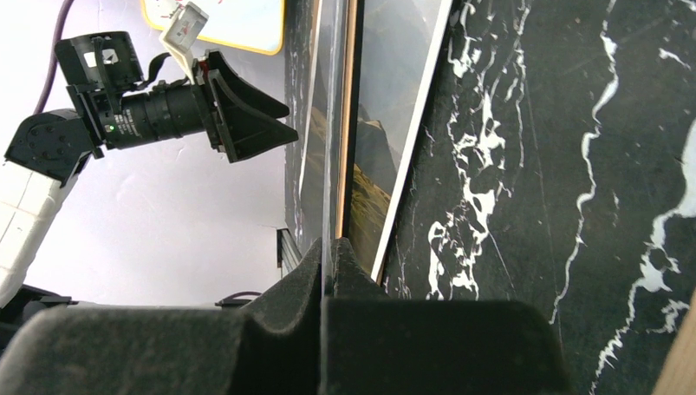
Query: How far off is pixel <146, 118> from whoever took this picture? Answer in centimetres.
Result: 41.6
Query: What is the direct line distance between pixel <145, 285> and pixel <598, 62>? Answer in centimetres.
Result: 89.8
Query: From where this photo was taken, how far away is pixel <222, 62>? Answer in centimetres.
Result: 46.7
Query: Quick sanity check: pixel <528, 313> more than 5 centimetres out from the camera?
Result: no
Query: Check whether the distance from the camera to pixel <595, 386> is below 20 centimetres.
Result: yes
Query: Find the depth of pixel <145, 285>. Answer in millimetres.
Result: 817
